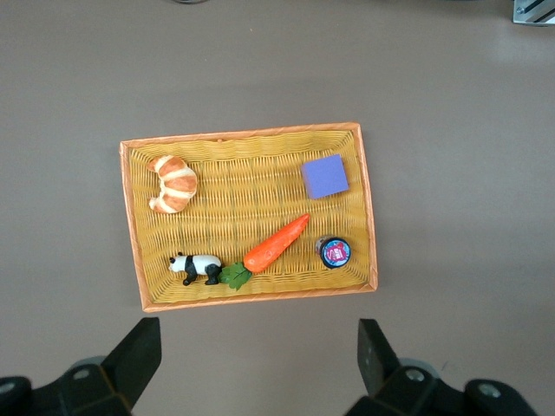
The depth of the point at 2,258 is 601 millimeters.
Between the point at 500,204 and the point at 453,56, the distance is 289 millimeters.
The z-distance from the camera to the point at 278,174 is 610 millimeters.
